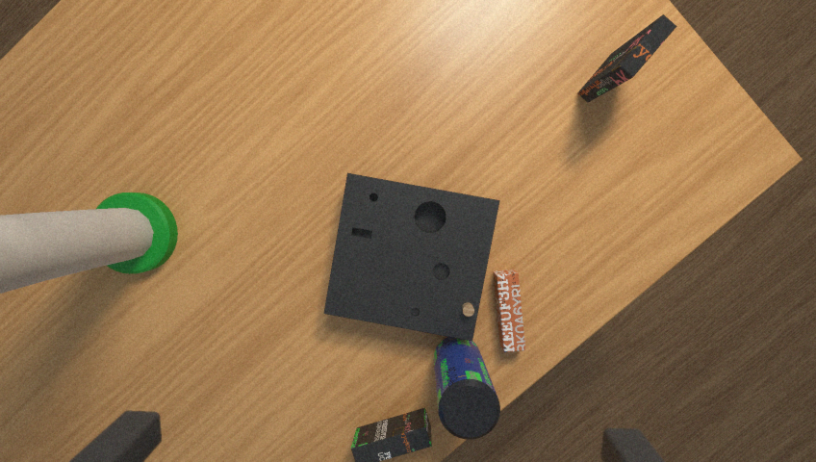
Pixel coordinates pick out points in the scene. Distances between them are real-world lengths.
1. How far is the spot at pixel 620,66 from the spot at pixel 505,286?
Approximately 23.4 centimetres.
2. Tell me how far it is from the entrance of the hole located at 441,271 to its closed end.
Approximately 0.8 centimetres.
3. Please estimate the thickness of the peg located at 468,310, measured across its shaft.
Approximately 1.2 centimetres.
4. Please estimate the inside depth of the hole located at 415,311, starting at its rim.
Approximately 0.4 centimetres.
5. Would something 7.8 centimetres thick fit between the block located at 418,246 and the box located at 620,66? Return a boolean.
True
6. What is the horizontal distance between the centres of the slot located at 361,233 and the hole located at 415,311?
Approximately 9.8 centimetres.
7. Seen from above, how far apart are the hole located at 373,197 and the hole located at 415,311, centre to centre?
Approximately 12.5 centimetres.
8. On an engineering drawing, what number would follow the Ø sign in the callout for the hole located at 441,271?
Approximately 1.8 centimetres.
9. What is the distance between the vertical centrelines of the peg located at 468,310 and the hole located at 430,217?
Approximately 10.1 centimetres.
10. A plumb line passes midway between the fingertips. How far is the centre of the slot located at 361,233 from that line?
Approximately 5.3 centimetres.
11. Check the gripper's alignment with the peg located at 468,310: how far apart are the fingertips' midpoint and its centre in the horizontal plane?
Approximately 8.2 centimetres.
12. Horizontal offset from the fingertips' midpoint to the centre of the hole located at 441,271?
Approximately 3.7 centimetres.
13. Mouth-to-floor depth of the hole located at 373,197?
Approximately 1.6 centimetres.
